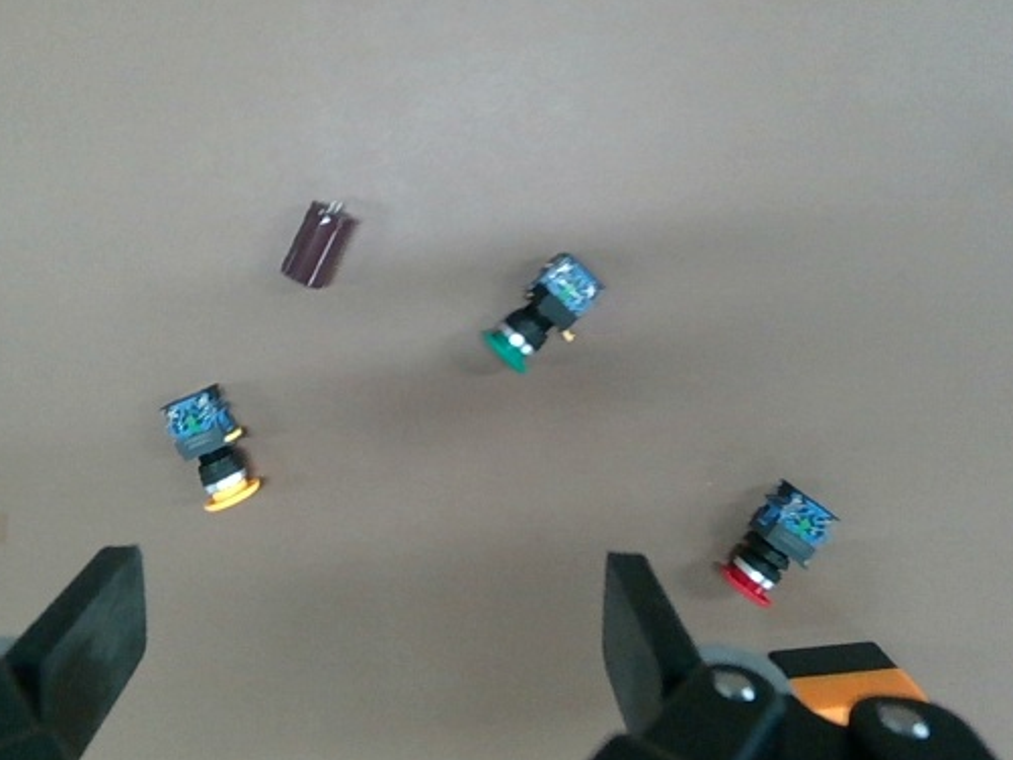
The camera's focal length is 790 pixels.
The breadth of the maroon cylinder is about 3.1 cm.
